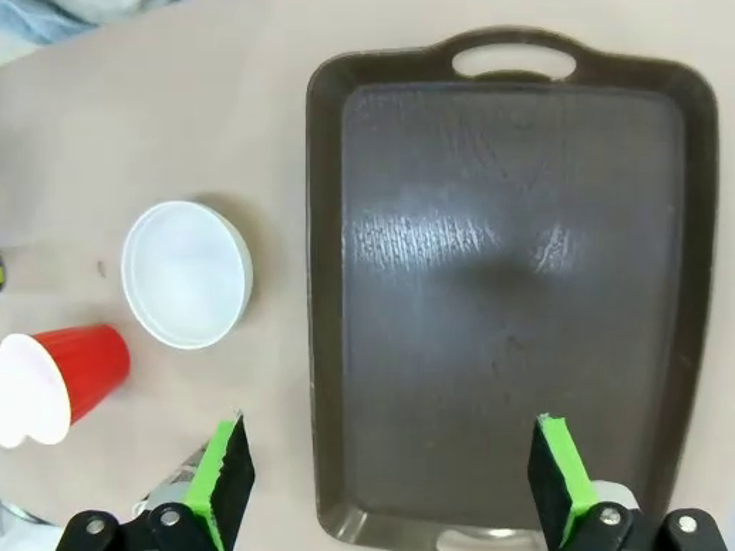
Farther one, the spot at column 122, row 547 or the spot at column 545, row 469? -> the spot at column 545, row 469
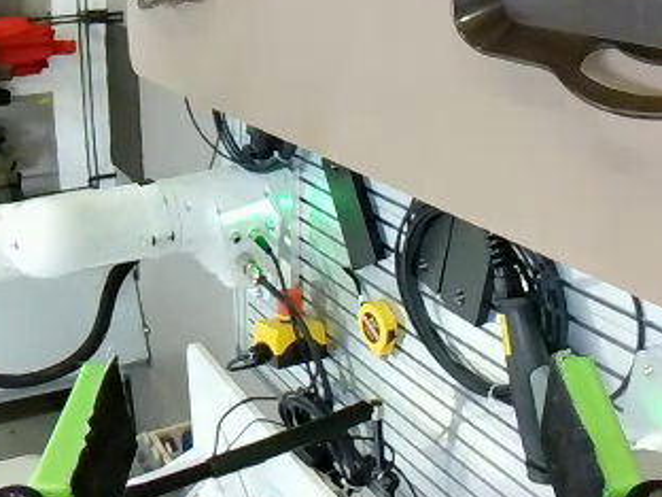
Farther one, the spot at column 319, row 100 or the spot at column 177, row 160? -> the spot at column 177, row 160
